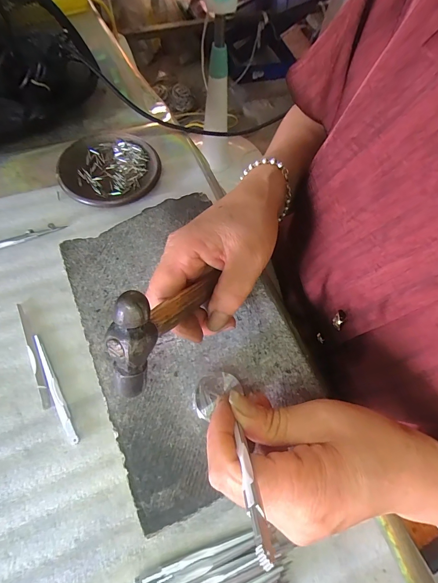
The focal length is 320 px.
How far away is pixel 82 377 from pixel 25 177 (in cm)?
25.6

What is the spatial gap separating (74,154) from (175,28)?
123.9 centimetres

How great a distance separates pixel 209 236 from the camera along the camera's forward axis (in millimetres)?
205

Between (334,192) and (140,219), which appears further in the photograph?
(140,219)

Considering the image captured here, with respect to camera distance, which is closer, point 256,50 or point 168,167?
point 168,167

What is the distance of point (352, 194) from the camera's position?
0.708 ft

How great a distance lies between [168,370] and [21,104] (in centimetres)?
38.7

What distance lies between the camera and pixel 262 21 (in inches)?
48.94

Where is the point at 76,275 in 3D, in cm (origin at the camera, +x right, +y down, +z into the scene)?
(-11.8, -1.3, 26.3)

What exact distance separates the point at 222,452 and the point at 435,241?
0.550 ft

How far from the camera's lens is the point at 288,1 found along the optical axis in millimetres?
1268

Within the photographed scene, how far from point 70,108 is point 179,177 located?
0.660 ft

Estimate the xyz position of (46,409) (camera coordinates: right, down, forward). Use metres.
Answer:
(-0.145, 0.100, 0.268)

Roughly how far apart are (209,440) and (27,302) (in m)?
0.237

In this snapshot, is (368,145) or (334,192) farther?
(334,192)

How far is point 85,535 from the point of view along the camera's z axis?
0.234 meters

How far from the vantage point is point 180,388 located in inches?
9.17

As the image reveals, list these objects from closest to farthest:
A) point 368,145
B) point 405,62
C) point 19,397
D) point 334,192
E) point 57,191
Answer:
point 405,62
point 368,145
point 334,192
point 19,397
point 57,191

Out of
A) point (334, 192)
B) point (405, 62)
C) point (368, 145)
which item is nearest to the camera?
point (405, 62)

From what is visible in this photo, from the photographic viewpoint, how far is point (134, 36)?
119.2 cm

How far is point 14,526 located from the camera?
0.765ft

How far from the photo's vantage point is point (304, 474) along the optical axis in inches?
5.82

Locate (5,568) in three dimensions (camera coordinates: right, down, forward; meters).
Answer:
(-0.149, 0.193, 0.223)
